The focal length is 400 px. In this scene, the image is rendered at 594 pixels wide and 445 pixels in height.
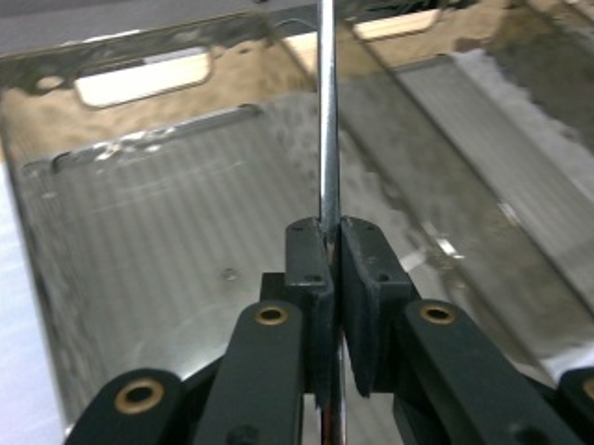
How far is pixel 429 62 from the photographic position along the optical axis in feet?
1.22

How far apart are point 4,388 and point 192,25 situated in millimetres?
215

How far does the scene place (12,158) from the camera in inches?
6.79

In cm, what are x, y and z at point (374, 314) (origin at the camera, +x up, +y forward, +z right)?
(-1.7, 7.3, 1.4)

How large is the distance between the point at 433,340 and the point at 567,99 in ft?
1.02

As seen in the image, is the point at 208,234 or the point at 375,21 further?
the point at 375,21

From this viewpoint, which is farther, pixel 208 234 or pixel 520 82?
pixel 520 82

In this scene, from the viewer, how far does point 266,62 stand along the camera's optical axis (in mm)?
269

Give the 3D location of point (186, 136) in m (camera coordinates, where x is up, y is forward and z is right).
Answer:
(0.061, 0.286, -0.079)

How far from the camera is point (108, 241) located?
234 millimetres

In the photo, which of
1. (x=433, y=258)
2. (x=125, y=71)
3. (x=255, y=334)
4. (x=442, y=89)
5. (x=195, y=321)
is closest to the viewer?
(x=255, y=334)

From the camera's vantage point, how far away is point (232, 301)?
0.22m

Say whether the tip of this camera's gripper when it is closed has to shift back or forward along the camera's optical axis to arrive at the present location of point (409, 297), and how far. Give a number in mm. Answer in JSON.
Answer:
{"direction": "back", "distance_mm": 38}

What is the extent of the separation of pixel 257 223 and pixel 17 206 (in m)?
0.13

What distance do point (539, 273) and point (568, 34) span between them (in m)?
0.20

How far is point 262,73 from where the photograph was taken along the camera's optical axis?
11.06 inches

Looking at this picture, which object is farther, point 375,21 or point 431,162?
point 375,21

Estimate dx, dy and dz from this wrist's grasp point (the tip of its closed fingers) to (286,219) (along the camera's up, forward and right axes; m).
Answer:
(0.009, 0.145, -0.016)

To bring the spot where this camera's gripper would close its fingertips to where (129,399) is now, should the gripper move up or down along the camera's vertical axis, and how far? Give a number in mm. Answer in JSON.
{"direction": "down", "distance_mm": 17}

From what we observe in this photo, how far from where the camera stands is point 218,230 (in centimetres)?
24.7

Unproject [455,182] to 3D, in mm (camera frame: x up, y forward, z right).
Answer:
(21, 212, 83)

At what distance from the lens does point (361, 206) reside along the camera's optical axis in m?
0.22

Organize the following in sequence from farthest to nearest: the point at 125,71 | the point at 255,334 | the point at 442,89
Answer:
the point at 442,89
the point at 125,71
the point at 255,334

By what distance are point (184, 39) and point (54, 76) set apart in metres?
0.08

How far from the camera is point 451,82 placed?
360mm

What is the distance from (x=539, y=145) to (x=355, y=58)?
0.582ft

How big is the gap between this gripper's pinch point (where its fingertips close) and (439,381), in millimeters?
62
